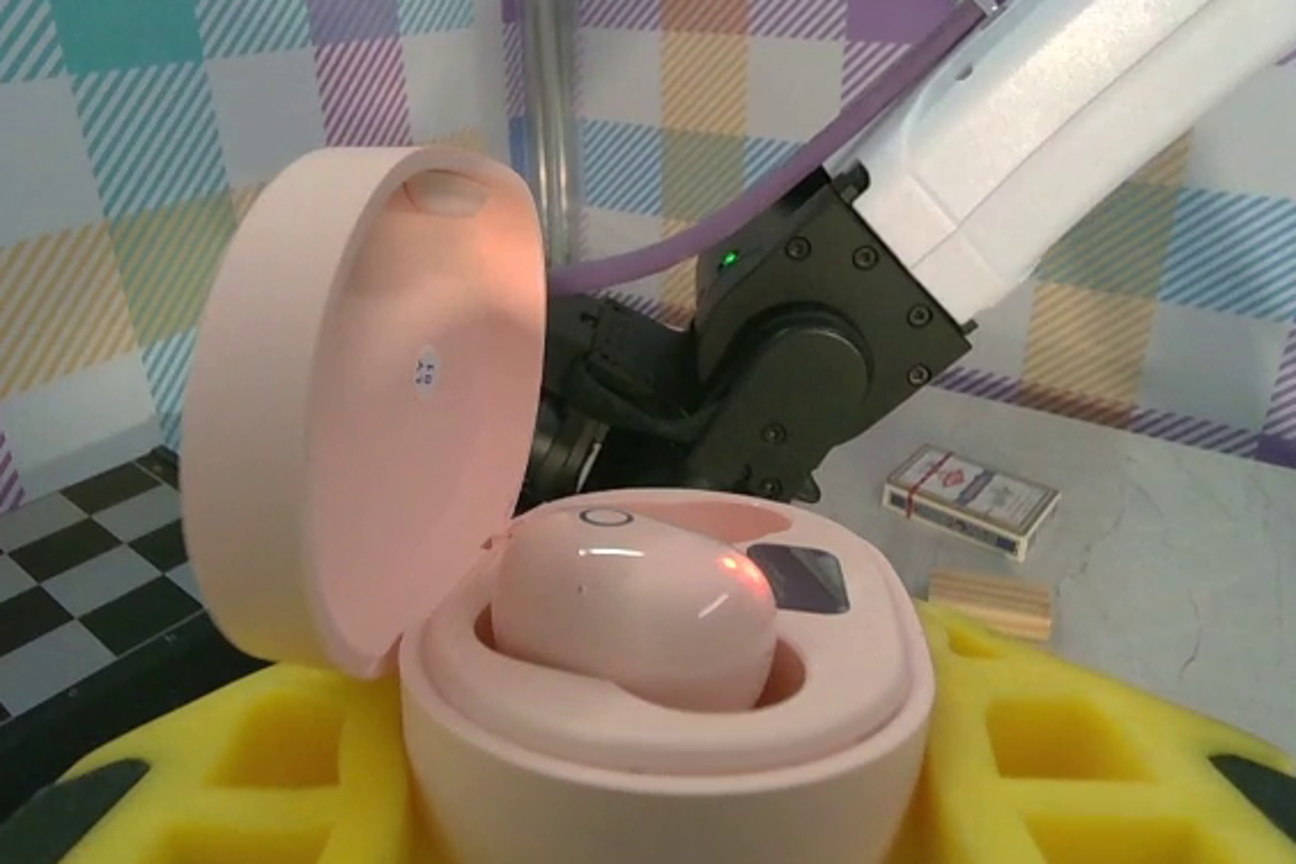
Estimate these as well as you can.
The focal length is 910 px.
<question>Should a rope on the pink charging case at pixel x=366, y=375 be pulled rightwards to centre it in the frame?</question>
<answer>yes</answer>
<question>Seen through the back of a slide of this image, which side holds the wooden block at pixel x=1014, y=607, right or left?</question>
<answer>left</answer>
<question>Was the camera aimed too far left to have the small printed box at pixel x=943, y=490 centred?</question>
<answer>yes</answer>
